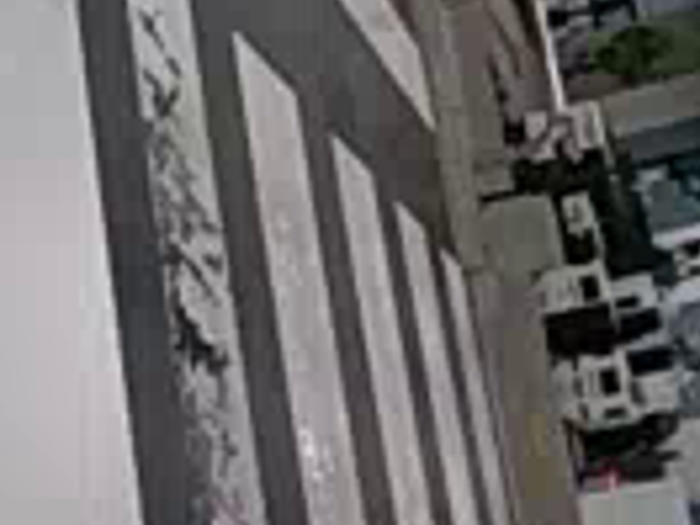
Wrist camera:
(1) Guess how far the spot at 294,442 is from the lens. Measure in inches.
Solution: 125.2 in
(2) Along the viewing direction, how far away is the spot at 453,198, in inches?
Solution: 265.5 in
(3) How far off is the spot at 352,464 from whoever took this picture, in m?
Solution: 3.668 m
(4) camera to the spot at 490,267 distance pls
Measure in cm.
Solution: 682.9 cm
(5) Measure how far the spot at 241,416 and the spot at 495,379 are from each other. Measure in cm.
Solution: 427.4 cm
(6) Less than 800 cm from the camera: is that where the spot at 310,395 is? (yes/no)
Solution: yes
